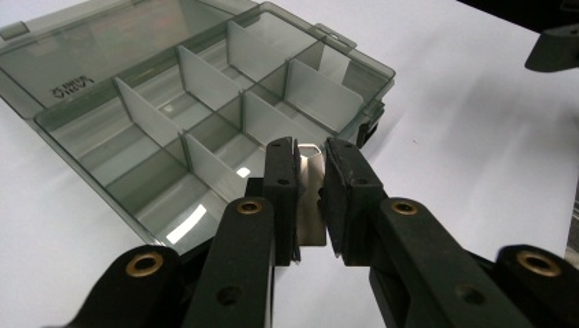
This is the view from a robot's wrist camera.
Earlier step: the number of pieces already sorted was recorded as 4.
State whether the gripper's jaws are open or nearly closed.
Nearly closed, around an object
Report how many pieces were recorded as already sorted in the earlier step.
The earlier step recorded 4 pieces as already sorted.
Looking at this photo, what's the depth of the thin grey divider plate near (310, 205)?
approximately 9.7cm
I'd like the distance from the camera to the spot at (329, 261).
approximately 17.7cm
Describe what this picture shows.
A black robotic gripper holds a small light-coloured piece in front of an open, translucent grey compartment box on a white surface.
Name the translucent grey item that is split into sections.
A plastic compartment box
